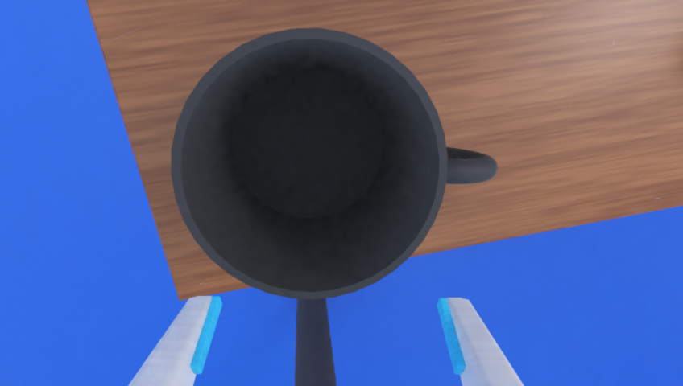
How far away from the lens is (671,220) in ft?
3.83

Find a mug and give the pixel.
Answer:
(312, 163)

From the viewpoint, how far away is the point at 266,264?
13.5 centimetres

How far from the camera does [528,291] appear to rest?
117.5cm

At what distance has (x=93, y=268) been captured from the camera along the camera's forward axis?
98.9 cm

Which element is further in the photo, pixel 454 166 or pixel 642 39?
pixel 642 39

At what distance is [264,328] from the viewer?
109.8 cm

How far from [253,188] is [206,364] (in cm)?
113.3

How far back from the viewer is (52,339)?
102.8 centimetres

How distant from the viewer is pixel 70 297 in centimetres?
100.2

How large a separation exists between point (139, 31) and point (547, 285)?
134.8 cm

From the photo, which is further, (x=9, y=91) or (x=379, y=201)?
(x=9, y=91)

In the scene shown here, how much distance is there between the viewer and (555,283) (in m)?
1.18

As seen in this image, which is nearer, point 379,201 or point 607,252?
point 379,201

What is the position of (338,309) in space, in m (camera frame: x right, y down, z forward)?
(-0.009, 0.377, 1.110)

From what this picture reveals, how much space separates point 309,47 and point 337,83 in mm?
70

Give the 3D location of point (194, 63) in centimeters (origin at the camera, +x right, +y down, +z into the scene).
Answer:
(-7.8, -6.9, 18.2)

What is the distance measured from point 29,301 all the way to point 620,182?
1.37m
